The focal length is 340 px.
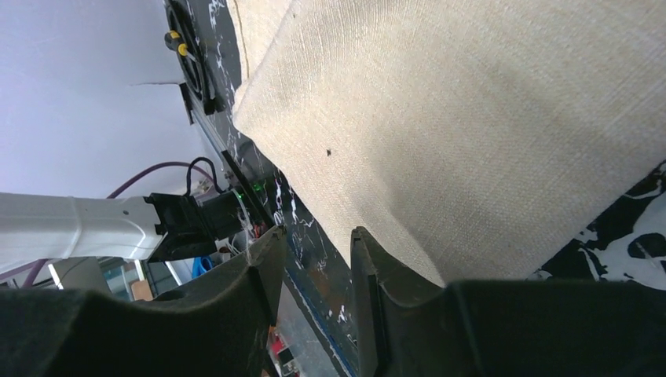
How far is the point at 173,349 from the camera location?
52 mm

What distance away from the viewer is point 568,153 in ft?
0.28

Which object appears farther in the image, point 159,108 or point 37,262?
point 159,108

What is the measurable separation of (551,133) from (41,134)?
2.312 ft

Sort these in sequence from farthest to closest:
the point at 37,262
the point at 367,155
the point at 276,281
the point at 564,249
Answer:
1. the point at 37,262
2. the point at 367,155
3. the point at 276,281
4. the point at 564,249

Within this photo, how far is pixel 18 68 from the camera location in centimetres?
47.5

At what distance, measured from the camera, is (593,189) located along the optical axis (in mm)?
84

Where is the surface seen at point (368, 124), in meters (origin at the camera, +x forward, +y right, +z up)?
(0.158, 0.016, 0.031)

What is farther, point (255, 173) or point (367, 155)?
point (255, 173)

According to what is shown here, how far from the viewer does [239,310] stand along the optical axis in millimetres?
77

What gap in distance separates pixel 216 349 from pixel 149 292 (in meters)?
2.73

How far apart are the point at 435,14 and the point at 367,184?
86 millimetres

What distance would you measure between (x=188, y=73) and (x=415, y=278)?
0.56 metres

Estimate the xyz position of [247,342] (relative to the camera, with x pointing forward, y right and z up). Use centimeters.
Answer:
(8.3, -2.1, -3.7)

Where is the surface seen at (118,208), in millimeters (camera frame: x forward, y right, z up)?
(379, -241, -19)

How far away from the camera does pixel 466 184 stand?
0.12 metres

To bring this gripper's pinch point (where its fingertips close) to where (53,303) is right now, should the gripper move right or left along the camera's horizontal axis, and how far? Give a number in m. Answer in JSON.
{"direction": "left", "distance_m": 0.019}

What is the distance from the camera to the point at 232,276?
8.6 centimetres

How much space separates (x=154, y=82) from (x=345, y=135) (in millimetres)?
547

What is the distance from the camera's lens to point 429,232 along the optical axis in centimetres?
14.8

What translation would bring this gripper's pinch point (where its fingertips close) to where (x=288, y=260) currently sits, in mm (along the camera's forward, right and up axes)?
(292, -50, -71)

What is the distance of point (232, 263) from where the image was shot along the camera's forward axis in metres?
0.10

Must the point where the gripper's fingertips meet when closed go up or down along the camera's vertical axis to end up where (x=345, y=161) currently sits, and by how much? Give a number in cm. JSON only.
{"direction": "up", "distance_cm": 3.4}

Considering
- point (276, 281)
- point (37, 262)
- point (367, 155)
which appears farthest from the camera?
point (37, 262)

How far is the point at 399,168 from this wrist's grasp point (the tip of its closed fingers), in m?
0.05

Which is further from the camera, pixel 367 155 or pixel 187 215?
pixel 187 215

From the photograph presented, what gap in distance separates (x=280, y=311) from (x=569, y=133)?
653 mm
